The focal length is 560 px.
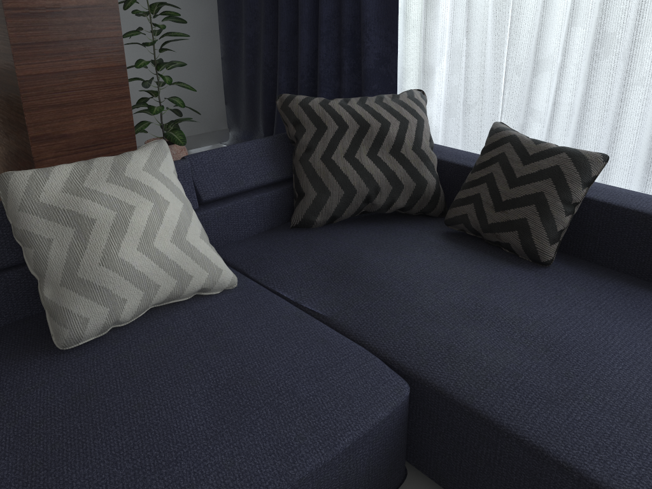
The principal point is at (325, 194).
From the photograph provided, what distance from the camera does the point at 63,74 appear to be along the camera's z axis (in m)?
2.35

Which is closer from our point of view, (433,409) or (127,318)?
(433,409)

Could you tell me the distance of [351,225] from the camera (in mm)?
1992

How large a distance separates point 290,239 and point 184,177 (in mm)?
404

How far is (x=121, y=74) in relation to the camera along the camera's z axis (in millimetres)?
2517

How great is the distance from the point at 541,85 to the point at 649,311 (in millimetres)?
1240

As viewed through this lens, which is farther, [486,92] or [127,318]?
[486,92]

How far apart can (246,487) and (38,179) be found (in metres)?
0.89

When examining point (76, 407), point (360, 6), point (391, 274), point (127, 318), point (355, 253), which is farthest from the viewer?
point (360, 6)

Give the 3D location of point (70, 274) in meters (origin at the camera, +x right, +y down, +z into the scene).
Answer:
(-0.61, 0.19, 1.33)

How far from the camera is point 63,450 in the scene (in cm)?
105

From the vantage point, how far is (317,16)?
129 inches

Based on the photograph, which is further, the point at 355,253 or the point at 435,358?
the point at 355,253

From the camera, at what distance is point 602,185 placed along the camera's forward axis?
1816 mm

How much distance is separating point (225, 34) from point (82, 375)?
3.08 m

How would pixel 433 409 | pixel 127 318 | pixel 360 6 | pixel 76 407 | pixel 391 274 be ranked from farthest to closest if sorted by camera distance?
1. pixel 360 6
2. pixel 391 274
3. pixel 127 318
4. pixel 433 409
5. pixel 76 407

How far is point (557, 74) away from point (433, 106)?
67cm

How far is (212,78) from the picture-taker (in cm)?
403

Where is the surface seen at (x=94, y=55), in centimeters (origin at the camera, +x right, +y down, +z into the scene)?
(-99, -60, 242)

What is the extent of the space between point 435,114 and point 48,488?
2.38m

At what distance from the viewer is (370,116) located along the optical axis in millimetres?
2004

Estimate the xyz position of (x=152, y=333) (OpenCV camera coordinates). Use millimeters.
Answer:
(-424, 340, 1375)

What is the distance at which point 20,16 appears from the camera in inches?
86.0
